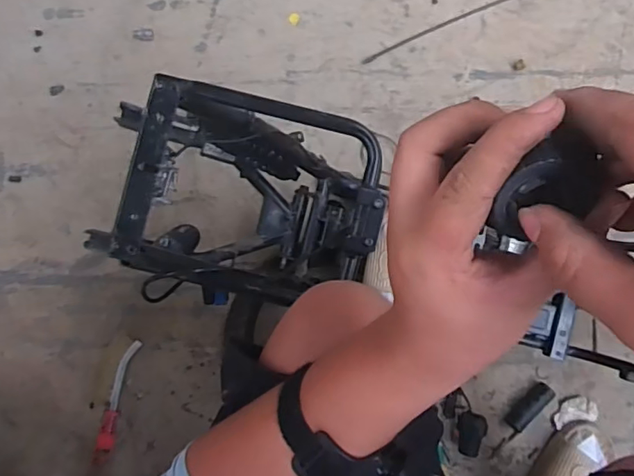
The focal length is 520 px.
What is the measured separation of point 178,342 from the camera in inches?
39.00

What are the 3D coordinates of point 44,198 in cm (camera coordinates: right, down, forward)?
(-54.2, -7.9, 103.9)

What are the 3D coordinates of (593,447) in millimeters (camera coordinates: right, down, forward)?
(476, 362, 900)

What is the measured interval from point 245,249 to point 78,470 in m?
0.510

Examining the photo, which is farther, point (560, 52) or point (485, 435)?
point (560, 52)

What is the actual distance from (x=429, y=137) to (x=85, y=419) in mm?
923

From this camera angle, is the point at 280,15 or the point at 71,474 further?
the point at 280,15

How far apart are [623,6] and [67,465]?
1393 millimetres

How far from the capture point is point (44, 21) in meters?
1.092

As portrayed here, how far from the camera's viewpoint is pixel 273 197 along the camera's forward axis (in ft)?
2.926

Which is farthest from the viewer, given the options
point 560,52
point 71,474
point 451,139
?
point 560,52

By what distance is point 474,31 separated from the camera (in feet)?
3.543

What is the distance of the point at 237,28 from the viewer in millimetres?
1094

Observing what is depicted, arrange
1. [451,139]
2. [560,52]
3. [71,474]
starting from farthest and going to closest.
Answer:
[560,52] > [71,474] > [451,139]

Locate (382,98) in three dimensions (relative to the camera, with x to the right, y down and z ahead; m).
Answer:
(0.133, -0.283, 1.066)

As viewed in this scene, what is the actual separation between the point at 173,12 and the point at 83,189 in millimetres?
417

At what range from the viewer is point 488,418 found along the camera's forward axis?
0.951 m

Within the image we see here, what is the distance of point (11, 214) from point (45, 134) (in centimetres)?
17.5

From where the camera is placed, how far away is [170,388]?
0.975 metres

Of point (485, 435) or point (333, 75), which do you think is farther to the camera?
point (333, 75)

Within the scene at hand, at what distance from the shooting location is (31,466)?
3.037ft

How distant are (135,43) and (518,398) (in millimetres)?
1031

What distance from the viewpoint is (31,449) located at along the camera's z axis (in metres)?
0.923
